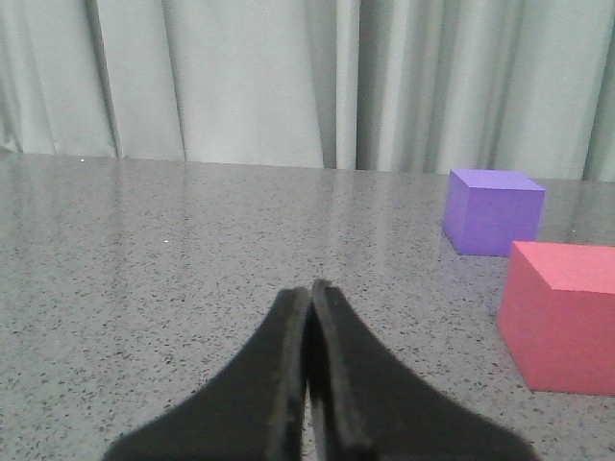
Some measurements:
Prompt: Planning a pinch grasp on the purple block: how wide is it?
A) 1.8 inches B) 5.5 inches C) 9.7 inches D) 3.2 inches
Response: D) 3.2 inches

